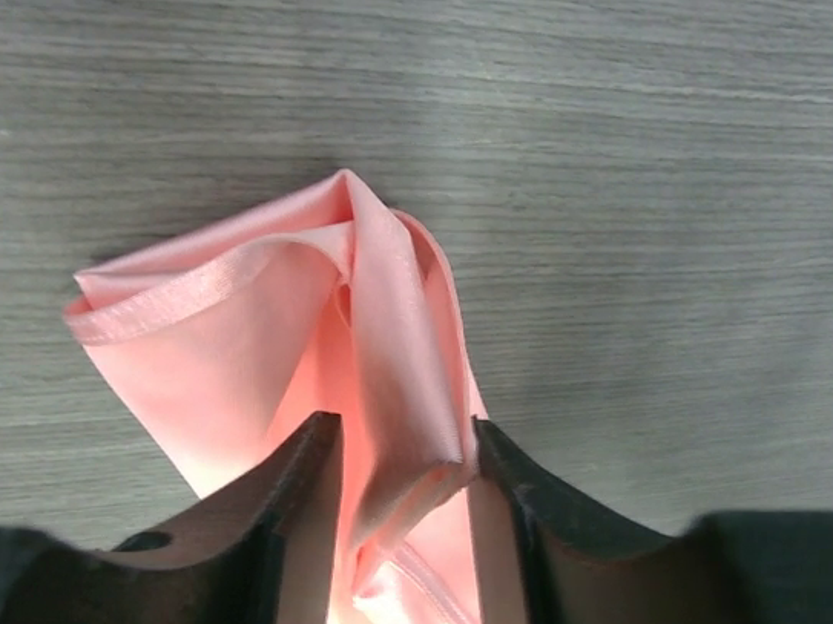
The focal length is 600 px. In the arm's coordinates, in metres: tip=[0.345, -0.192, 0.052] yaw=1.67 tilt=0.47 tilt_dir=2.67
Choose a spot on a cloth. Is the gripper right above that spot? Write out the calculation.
Cloth: pixel (310, 302)
Going straight down, the gripper lands at: (402, 429)
Error right in the picture: about -0.018 m
Error up in the picture: about 0.028 m
Picture right, in the arm's axes = (cos(yaw), sin(yaw)) = (cos(1.67), sin(1.67)) = (-0.099, 0.995)
Picture up, in the arm's axes = (-sin(yaw), cos(yaw)) = (-0.995, -0.099)
Move = error right * picture right + error up * picture up = -0.018 * (-0.099, 0.995) + 0.028 * (-0.995, -0.099) = (-0.026, -0.021) m
Target = tip + move = (0.345, -0.192) + (-0.026, -0.021) = (0.319, -0.213) m
Length of the move = sqrt((-0.026)^2 + (-0.021)^2) = 0.033 m
Lined up (within 0.02 m)? 0.033 >= 0.02, so no
